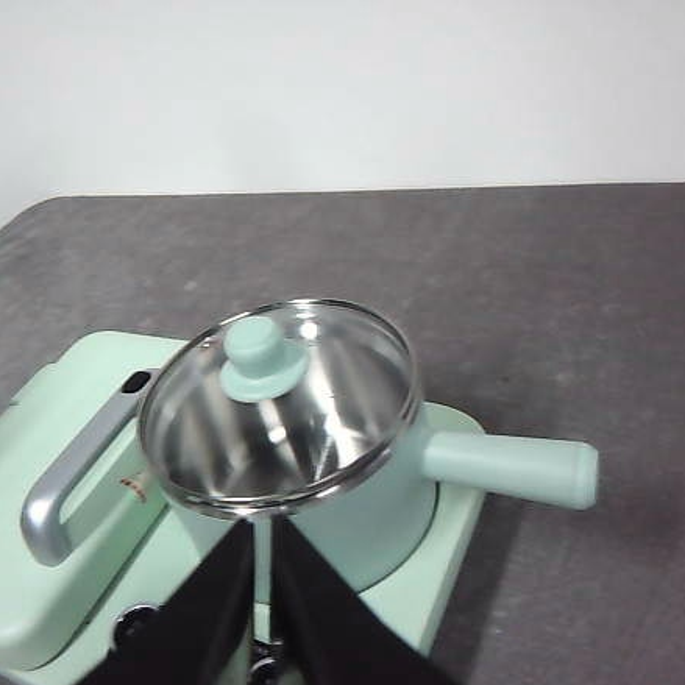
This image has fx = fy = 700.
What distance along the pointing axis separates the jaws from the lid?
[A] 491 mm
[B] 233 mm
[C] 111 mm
[B] 233 mm
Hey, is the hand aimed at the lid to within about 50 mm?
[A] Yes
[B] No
[B] No
